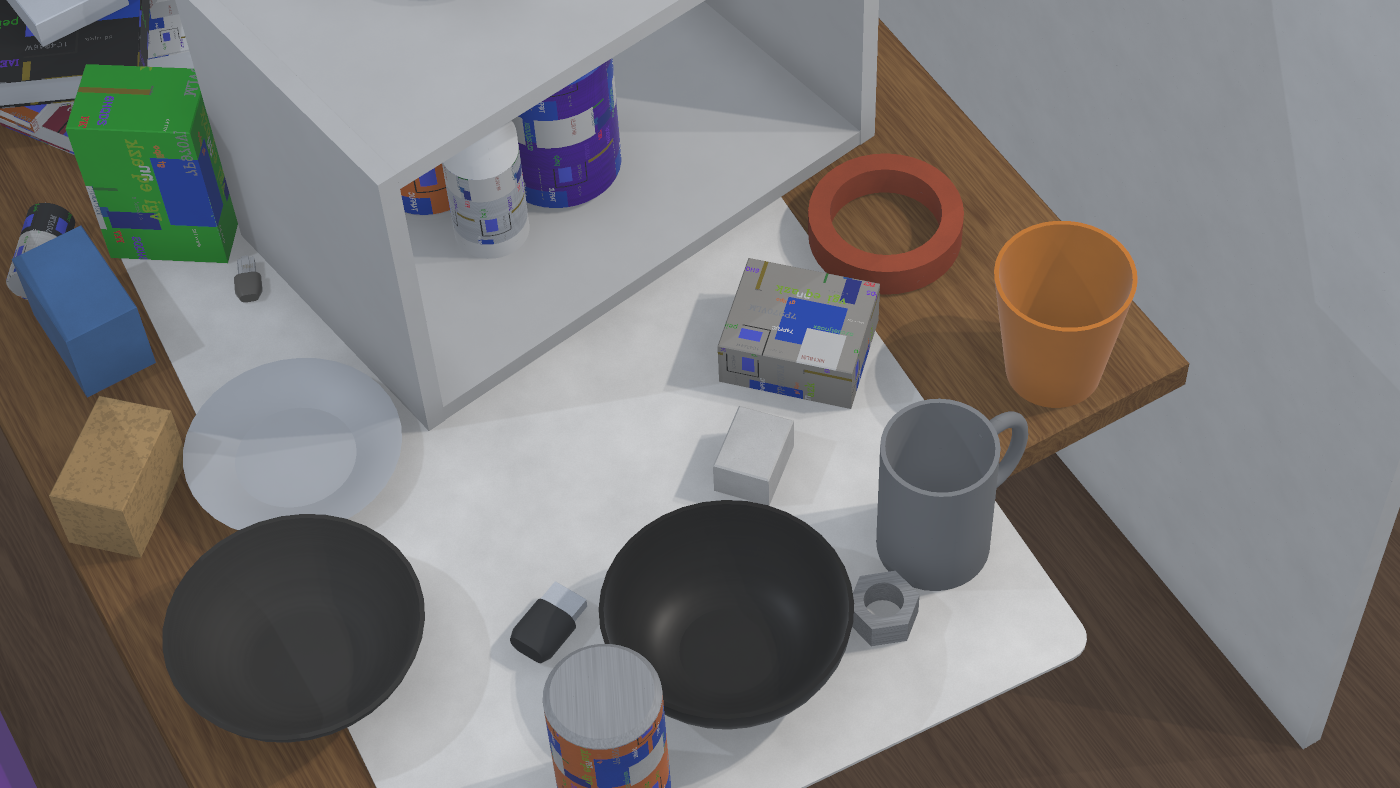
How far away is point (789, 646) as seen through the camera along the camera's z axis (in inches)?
60.20

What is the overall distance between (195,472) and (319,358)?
12.3 centimetres

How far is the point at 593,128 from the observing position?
1676mm

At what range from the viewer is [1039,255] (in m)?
1.618

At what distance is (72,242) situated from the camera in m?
1.669

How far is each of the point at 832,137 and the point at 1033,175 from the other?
570mm

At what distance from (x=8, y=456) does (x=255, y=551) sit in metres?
1.102

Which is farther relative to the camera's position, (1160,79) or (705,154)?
(1160,79)

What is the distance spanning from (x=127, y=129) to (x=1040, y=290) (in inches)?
23.68

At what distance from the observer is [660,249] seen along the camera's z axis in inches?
67.20

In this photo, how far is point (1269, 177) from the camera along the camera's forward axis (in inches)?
75.92

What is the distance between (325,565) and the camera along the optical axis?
1.560 m

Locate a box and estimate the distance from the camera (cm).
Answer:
(118, 476), 156.4 cm

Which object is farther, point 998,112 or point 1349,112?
point 998,112

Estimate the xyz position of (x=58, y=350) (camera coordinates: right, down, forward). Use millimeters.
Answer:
(-429, -29, 1684)

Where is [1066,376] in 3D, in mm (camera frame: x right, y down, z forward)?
(233, -11, 1600)

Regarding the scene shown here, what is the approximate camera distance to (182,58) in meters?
1.789

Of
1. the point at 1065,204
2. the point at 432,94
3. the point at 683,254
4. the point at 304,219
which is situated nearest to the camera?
the point at 432,94
